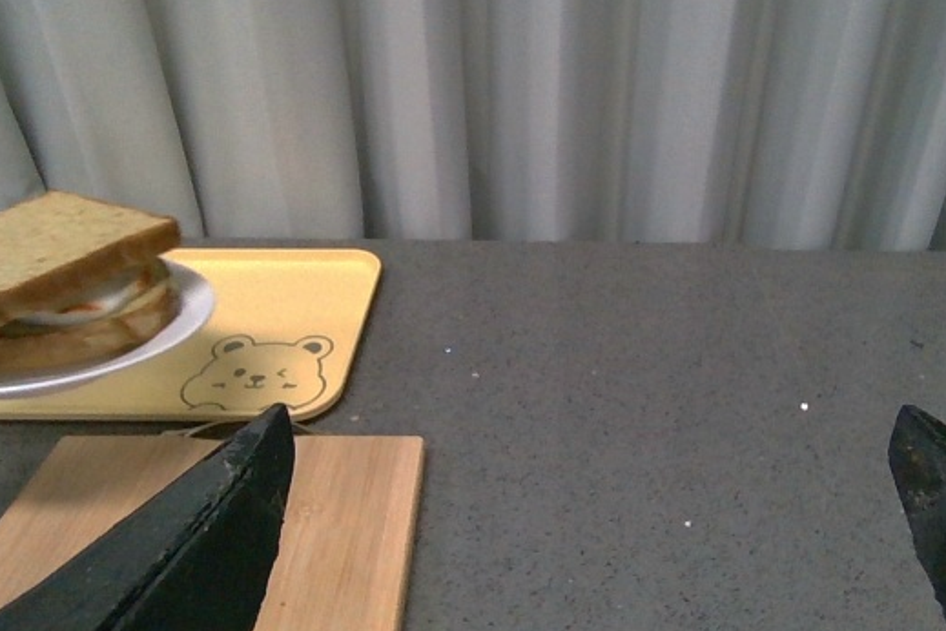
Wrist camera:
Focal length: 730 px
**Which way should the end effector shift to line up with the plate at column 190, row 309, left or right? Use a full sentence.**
Aligning the TCP with the plate at column 190, row 309 requires a shift to the left.

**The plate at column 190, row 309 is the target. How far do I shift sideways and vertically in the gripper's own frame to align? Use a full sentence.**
To center the plate at column 190, row 309 on the tool axis, the gripper moves 20.4 cm to the left and 17.2 cm down.

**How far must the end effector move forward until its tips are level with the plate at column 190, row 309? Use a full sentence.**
The approach depth from the fingertips to the plate at column 190, row 309 is about 28.4 cm.

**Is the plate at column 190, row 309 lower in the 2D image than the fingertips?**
No.

